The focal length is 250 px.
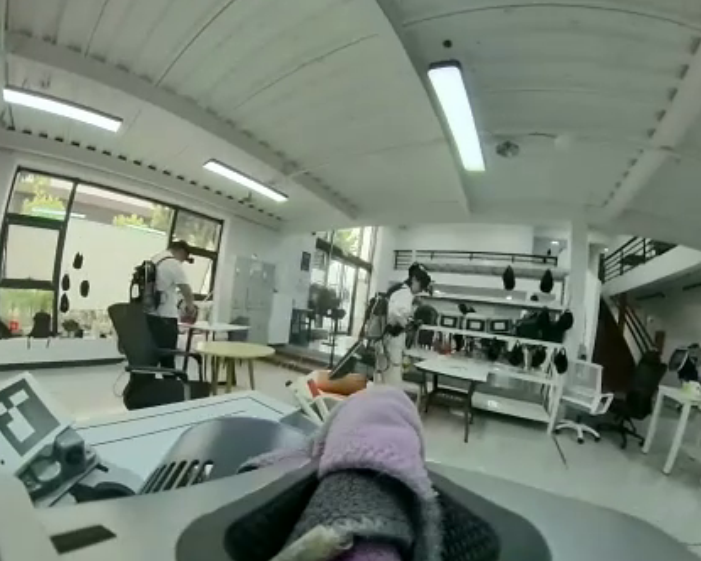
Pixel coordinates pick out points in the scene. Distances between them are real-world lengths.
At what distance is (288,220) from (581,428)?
602.8 centimetres

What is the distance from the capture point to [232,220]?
468.7 centimetres

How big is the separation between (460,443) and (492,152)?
2.976m

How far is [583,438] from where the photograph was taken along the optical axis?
5.945 ft

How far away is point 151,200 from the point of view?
376.1cm

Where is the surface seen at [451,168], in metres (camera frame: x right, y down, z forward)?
(1.150, -1.346, 2.832)

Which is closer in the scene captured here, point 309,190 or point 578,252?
point 578,252

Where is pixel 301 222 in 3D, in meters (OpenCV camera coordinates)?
(-0.995, -1.203, 5.258)

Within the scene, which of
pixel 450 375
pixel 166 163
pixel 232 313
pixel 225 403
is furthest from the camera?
pixel 232 313

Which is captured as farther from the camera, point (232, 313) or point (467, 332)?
point (232, 313)

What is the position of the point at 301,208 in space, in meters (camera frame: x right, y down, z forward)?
(-0.907, -1.349, 4.782)

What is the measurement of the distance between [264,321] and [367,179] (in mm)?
3224

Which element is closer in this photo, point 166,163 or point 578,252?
point 578,252

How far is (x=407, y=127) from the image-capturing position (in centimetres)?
237.5

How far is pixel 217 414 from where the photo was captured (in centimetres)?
50.9

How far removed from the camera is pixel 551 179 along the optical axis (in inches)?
99.06

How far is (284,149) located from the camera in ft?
9.975

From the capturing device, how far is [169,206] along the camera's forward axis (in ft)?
13.204

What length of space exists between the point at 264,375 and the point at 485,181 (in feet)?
13.277

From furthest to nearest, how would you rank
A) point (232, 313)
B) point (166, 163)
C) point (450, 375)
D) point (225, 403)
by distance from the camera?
1. point (232, 313)
2. point (166, 163)
3. point (450, 375)
4. point (225, 403)

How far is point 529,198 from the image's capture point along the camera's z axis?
9.979ft

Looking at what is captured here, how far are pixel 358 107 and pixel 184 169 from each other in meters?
2.844

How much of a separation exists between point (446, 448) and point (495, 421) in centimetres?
103.4
